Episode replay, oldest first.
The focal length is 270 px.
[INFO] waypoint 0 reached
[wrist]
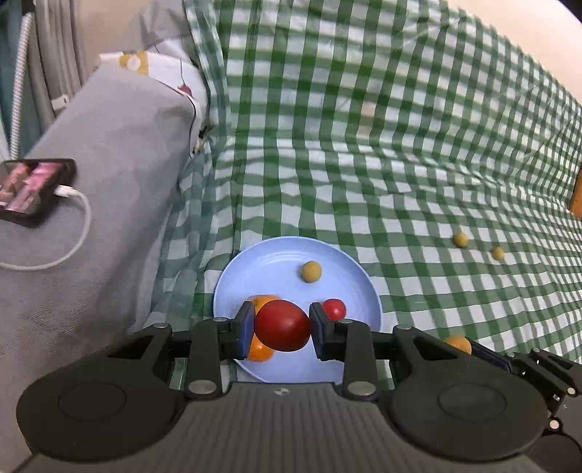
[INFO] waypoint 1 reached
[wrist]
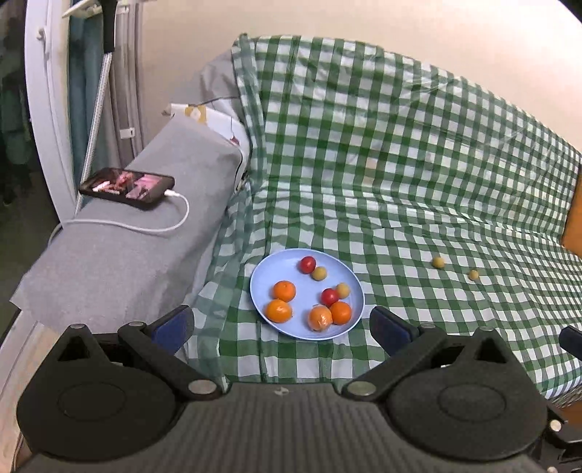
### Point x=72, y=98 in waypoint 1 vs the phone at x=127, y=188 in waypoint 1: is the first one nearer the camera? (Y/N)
N.

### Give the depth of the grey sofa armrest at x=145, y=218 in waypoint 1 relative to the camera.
Roughly 32.2 centimeters.

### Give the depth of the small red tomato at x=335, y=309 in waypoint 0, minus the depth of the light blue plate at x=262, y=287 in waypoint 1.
-15.0 centimeters.

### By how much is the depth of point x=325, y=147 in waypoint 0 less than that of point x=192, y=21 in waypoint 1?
11.6 centimeters.

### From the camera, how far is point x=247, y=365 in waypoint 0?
Roughly 25.0 centimeters.

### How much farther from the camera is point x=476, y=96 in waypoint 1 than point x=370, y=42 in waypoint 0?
16.0 centimeters.

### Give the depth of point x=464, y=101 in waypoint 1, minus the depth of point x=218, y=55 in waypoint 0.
19.5 centimeters.

